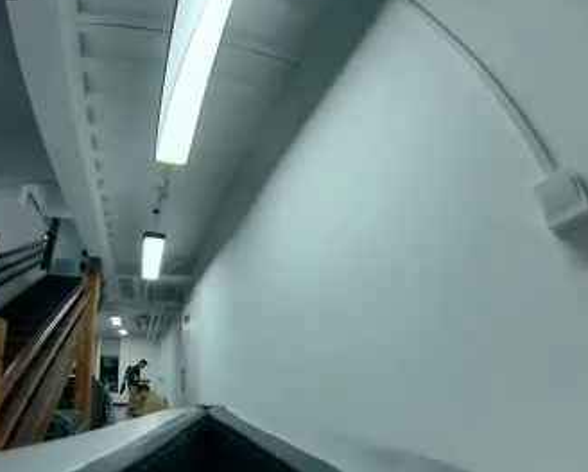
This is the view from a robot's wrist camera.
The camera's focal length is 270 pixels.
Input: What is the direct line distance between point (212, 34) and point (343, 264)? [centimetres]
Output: Roughly 96.7 cm
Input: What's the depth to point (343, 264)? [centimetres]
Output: Roughly 98.8 cm
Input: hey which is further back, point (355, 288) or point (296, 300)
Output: Point (296, 300)
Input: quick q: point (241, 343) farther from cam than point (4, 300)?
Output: No
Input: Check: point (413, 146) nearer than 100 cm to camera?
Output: Yes
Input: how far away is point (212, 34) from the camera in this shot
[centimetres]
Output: Roughly 88.4 cm
